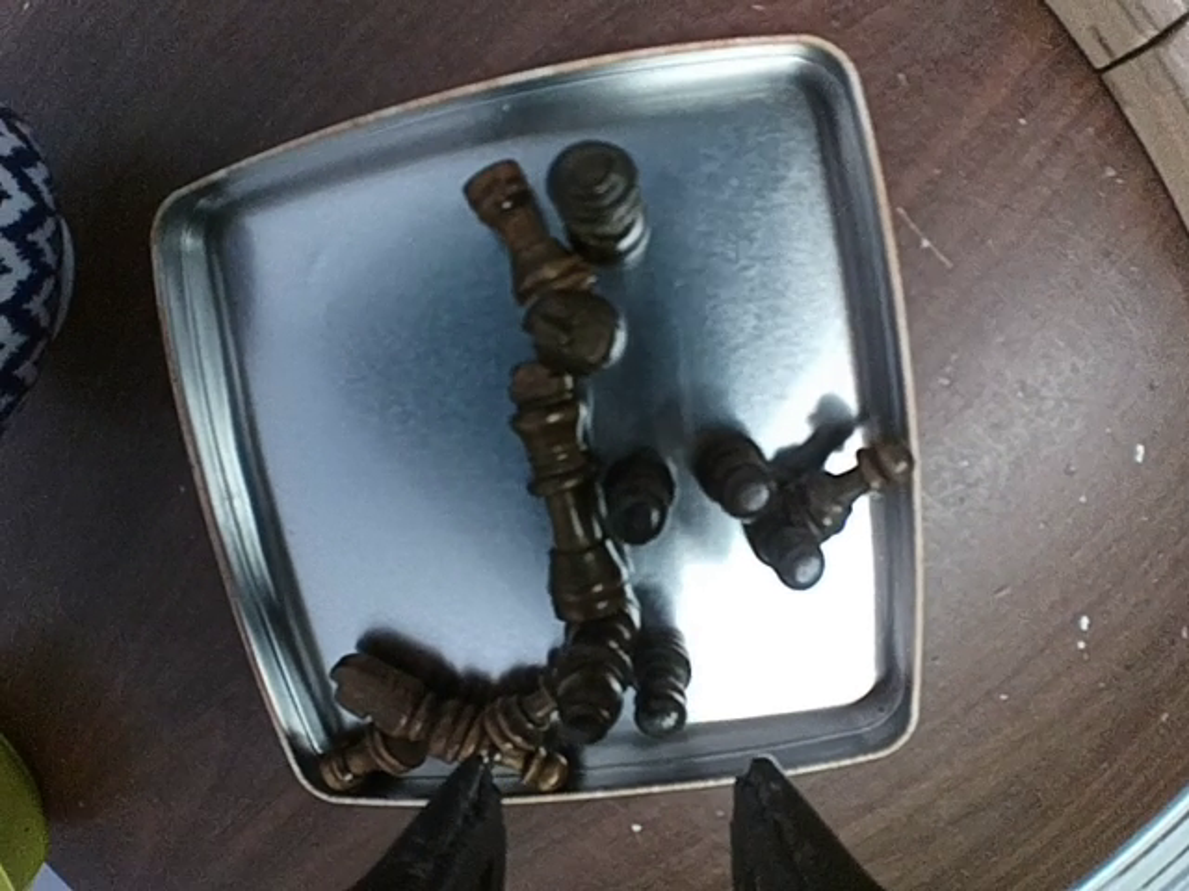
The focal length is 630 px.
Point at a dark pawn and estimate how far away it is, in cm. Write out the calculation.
Position in the image: (638, 487)
Endpoints: (604, 497), (673, 497)
Size in the image = 673 - 604 = 69 px
Physical size ≈ 1.4 cm
Depth = focal length * physical size / size in the image = 630 * 1.4 / 69 = 12.8 cm
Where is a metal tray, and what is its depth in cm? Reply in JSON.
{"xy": [340, 314], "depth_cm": 13.5}
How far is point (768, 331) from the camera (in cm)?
13.0
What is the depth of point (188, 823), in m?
0.177
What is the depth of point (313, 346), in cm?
13.7
